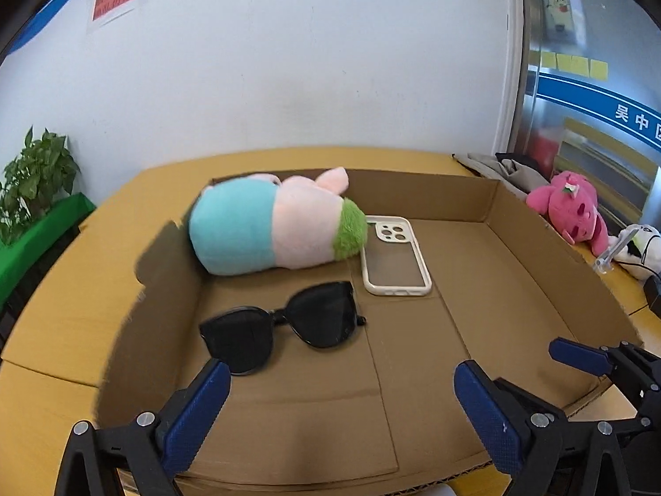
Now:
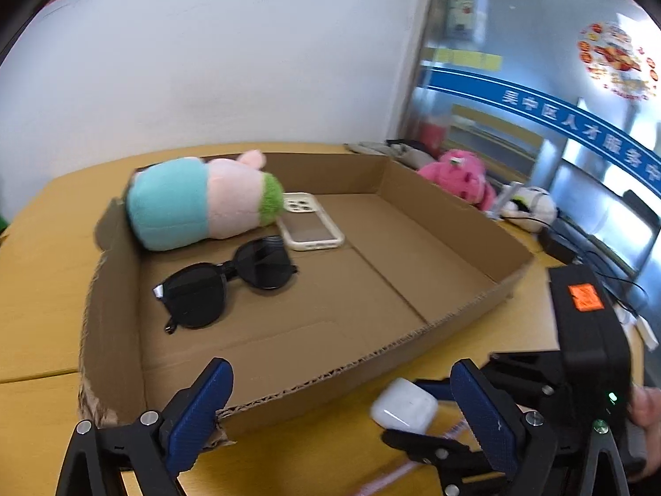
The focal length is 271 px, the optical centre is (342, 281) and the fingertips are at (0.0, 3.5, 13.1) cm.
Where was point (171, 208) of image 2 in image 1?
[231, 238]
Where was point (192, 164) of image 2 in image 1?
[261, 187]
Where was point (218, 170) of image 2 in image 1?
[288, 195]
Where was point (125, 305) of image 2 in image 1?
[171, 339]
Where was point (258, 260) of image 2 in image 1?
[316, 309]
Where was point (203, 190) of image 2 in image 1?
[267, 220]
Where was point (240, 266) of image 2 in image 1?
[293, 316]
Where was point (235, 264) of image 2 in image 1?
[287, 314]
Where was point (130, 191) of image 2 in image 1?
[192, 211]
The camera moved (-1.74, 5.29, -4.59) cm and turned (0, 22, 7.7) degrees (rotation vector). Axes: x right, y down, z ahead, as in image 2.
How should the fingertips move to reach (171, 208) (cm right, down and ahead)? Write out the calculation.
Same point in image 1: (231, 238)
Lens distortion: too large to triangulate
Estimated depth: about 22.3 cm
Right of the camera: about -17.0 cm
Down from the camera: about -7.2 cm
From the fingertips = (right, down, depth) - fingertips = (-17.0, -7.2, 22.3) - (0.0, 3.5, 13.1) = (-17.0, -10.7, 9.2) cm
Between the fingers? no
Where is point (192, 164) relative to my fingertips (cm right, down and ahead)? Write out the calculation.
Same point in image 1: (261, 187)
Lens distortion: too large to triangulate
Estimated depth: about 24.1 cm
Right of the camera: about -16.2 cm
Down from the camera: about -12.7 cm
From the fingertips = (right, down, depth) - fingertips = (-16.2, -12.7, 24.1) - (0.0, 3.5, 13.1) = (-16.2, -16.2, 11.0) cm
Between the fingers? no
